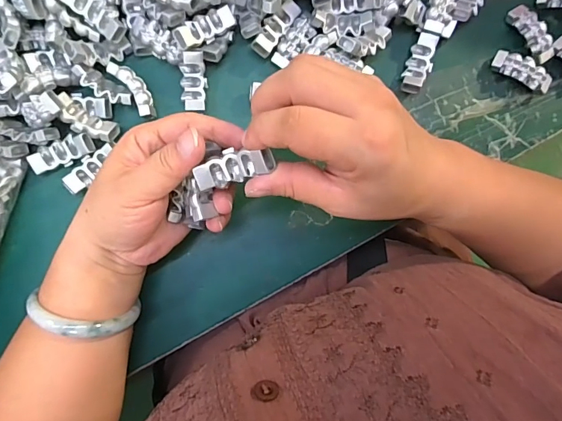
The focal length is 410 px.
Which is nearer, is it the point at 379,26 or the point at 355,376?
the point at 355,376

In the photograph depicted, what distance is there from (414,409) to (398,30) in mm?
278

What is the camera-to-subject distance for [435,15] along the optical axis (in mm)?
309

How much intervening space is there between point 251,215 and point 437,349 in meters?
0.17

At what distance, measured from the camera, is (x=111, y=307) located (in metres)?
0.26

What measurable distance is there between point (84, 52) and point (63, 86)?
30 mm

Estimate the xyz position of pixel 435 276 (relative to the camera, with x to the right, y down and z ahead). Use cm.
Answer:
(9.3, 4.0, 24.5)

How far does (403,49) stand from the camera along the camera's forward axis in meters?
0.33

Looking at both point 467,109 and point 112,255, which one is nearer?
point 112,255

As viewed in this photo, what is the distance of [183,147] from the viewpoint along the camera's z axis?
21.7 cm

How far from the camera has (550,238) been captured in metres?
0.26

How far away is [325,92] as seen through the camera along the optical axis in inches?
7.63

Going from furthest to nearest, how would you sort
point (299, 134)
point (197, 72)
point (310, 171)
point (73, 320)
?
point (197, 72) → point (73, 320) → point (310, 171) → point (299, 134)

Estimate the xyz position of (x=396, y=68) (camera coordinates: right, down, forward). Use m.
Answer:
(0.093, -0.114, 0.328)

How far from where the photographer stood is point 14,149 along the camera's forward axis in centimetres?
29.7

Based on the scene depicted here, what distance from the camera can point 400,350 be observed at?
20.1 centimetres

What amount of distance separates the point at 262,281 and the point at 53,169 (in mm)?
178

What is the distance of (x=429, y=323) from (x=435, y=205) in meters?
0.07

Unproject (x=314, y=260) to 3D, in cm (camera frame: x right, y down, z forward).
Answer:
(2.6, 3.9, 31.9)

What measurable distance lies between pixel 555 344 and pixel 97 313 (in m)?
0.25

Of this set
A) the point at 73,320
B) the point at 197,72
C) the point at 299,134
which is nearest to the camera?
the point at 299,134

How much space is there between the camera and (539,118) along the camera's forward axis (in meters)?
0.33

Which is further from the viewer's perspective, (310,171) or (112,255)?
(112,255)
